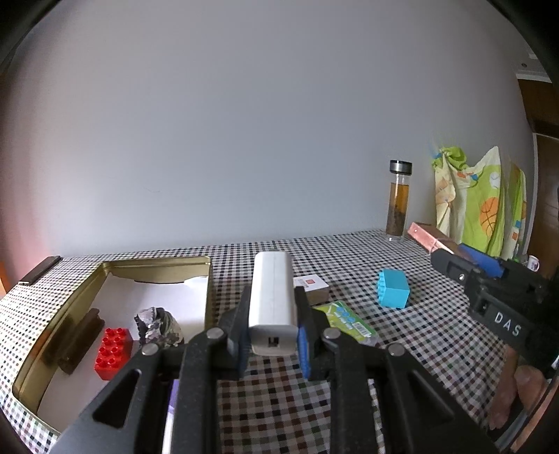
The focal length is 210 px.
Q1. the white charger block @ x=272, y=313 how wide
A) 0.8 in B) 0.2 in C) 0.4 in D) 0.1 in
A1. A)

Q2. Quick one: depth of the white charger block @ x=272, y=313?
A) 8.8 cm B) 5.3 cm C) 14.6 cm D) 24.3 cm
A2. A)

